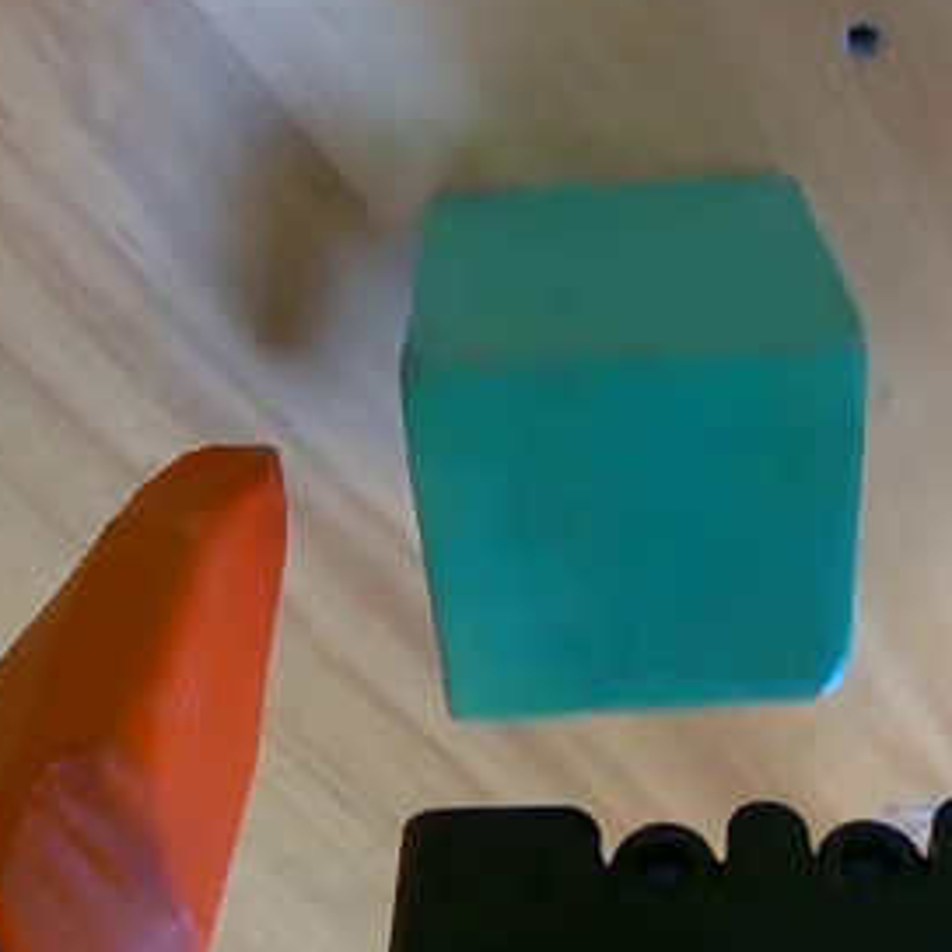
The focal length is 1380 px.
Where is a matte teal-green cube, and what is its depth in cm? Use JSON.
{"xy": [635, 355], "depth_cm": 11.8}
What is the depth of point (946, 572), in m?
0.181
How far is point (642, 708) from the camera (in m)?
0.136
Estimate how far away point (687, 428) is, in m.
0.120
